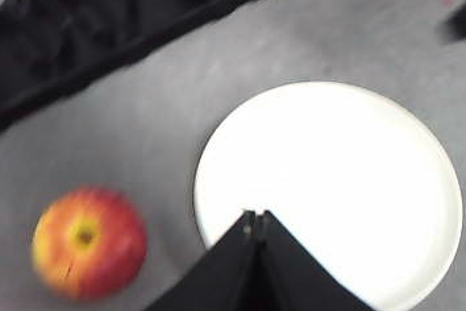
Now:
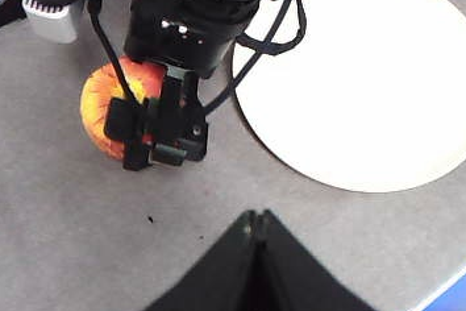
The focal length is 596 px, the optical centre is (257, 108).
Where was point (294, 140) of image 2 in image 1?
hidden
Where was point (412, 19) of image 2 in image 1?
[378, 131]
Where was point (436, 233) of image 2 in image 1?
out of view
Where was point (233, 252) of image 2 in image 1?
on the gripper
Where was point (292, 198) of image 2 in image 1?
out of view
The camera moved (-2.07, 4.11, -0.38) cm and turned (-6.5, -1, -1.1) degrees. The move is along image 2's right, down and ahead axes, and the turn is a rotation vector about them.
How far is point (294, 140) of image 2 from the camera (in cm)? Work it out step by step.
In image 1: hidden, so can't triangulate
Depth by eye ~ 45.0 cm
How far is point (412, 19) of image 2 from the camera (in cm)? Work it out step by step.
In image 1: (378, 131)
Lens distortion: small
Corrected for the turn = (378, 131) rotated by (6.5, 1, 1.1) degrees = (389, 66)
Parallax in y = 66 - 19 = 47 px
Pixels from centre = 66 - 108 = -42 px
Depth = (focal length * move down - pixels from centre * move ahead) / parallax = (596 * 4.11 - (-42) * (-0.38)) / 47 = (2449.56 - 15.96) / 47 = 2433.6 / 47 = 51.8 cm
